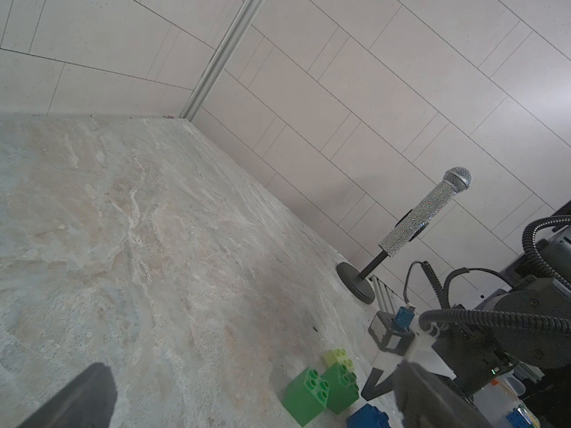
(1) From the jaws, how far left or right is the green brick at (306, 394)? Measure in millimetres. Roughly is fine. Spell it out.
Solution: Right by forty-nine millimetres.
(2) From the tips of the fingers, how far forward along the approach axis is the green brick at (306, 394)? Measure in millimetres. Roughly is fine. Spell it out.
Solution: One hundred thirty-two millimetres.
(3) Where does the green brick at (306, 394) lie vertically with respect to the gripper's line of approach, according to the wrist camera? Measure in millimetres. Roughly is fine. Spell it out.
Solution: Down by two hundred thirty-one millimetres.
